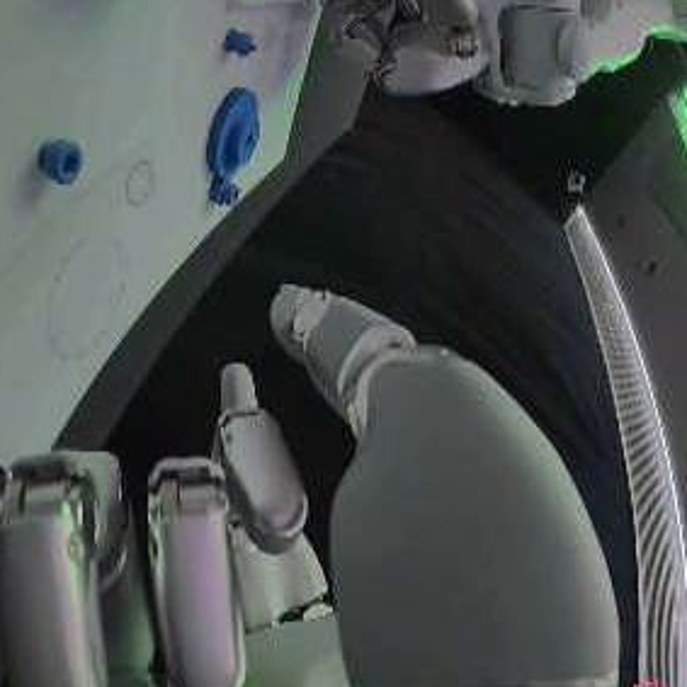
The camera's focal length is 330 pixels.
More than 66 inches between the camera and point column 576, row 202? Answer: Yes.
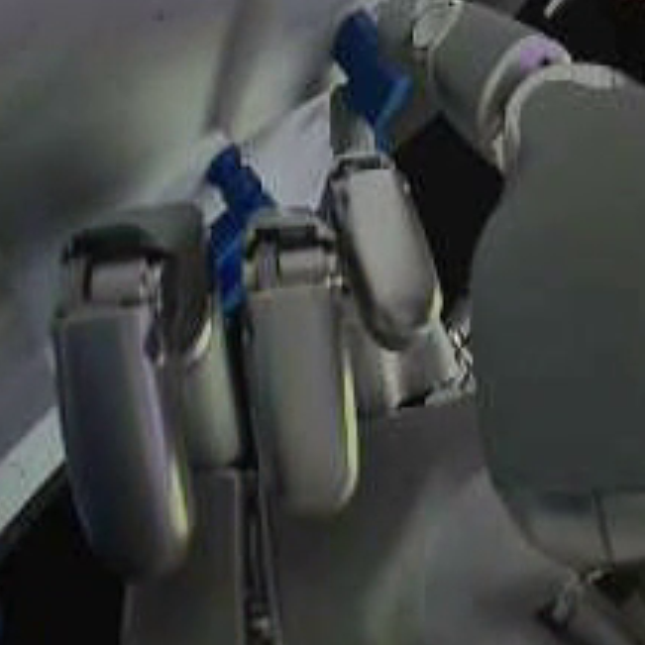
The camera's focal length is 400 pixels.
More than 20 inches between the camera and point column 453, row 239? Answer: Yes.
